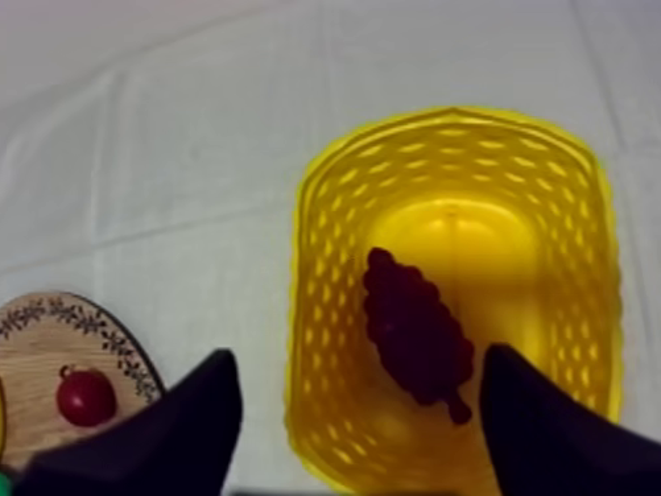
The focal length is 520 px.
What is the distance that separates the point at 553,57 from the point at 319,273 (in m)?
0.27

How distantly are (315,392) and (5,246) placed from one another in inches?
15.56

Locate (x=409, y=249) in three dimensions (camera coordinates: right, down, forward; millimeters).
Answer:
(58, 1, 373)

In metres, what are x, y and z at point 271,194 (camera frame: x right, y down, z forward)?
(-0.048, -0.043, 0.411)

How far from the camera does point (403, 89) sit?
40.8 centimetres

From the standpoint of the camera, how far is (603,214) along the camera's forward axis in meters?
0.25

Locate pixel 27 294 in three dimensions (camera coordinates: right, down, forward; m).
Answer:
(-0.297, 0.044, 0.436)

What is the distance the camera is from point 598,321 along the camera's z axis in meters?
0.26

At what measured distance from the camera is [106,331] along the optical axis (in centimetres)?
40.5

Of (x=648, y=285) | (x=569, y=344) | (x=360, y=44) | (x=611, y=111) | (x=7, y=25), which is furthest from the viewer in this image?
(x=7, y=25)

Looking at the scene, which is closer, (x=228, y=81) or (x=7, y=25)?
(x=228, y=81)

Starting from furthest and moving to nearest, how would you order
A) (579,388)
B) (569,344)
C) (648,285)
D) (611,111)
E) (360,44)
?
(360,44) > (611,111) > (648,285) > (569,344) > (579,388)

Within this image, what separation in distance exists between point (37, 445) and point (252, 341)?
0.25 m

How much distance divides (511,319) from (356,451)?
0.14 meters

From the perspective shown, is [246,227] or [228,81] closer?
[246,227]

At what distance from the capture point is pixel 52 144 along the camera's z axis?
485mm

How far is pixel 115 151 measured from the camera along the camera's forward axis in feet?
1.51

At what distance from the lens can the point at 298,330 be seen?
28.1 centimetres

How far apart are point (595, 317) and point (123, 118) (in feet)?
1.46

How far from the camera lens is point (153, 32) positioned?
483 millimetres

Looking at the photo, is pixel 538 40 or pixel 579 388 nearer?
pixel 579 388

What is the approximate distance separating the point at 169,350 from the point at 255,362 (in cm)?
7.7

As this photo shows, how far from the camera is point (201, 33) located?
18.51 inches
